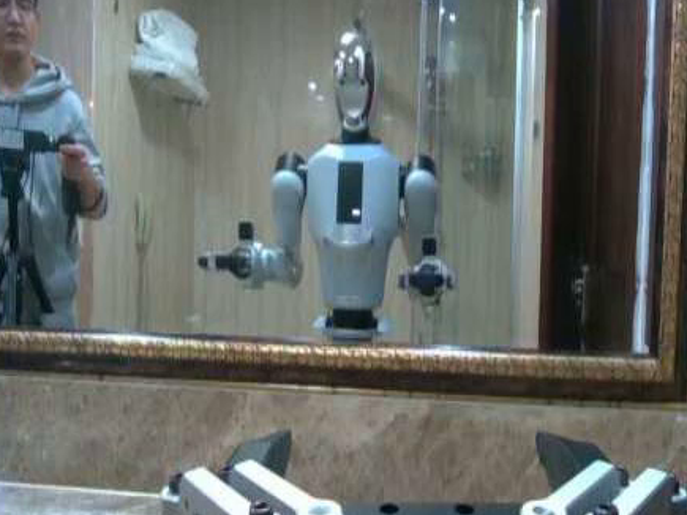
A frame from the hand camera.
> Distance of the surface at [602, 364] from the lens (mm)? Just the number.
649
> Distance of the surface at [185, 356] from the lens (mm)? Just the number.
749
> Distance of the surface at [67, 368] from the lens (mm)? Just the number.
786
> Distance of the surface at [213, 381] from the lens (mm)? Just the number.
739
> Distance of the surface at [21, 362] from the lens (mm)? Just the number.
800
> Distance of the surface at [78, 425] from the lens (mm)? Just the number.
779
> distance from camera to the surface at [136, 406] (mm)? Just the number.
762
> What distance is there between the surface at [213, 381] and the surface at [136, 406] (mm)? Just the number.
121
